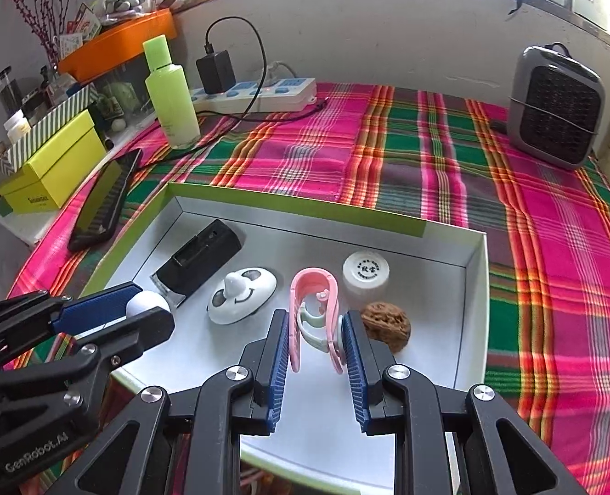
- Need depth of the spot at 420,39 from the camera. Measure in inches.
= 14.0
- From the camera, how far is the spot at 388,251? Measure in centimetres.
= 18.2
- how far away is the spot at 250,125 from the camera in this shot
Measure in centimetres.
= 33.5
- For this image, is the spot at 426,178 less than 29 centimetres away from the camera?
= Yes
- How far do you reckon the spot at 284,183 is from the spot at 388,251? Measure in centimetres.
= 11.4
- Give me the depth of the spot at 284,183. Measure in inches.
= 9.7
